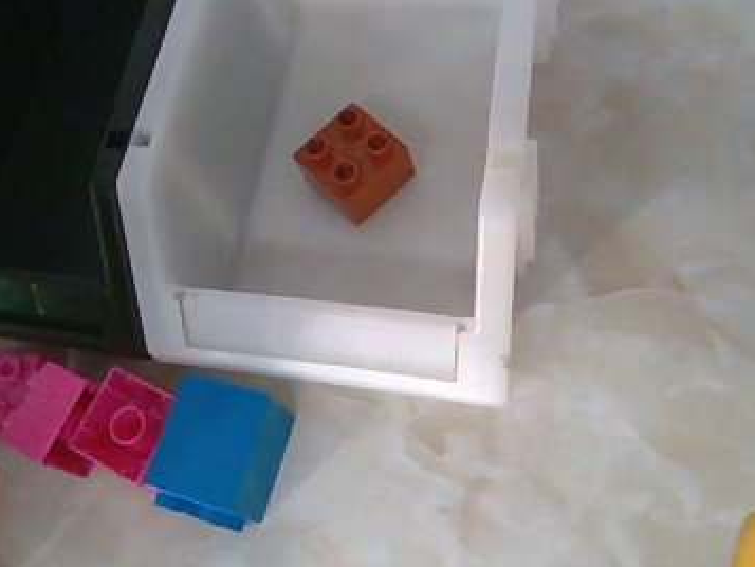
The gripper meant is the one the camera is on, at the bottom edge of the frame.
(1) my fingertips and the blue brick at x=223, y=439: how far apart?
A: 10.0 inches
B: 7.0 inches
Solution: B
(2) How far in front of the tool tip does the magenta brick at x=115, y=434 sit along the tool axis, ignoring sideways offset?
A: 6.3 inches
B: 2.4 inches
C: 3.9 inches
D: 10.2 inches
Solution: A
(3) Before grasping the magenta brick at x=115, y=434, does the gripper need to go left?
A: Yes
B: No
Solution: A
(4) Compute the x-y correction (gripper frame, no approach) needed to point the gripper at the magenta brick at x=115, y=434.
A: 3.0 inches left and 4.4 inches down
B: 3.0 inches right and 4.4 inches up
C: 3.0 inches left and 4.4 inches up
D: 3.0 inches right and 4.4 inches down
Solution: A
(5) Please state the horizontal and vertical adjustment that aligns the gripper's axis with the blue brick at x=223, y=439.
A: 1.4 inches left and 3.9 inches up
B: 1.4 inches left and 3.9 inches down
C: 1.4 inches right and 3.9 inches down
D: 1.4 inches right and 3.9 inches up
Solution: B
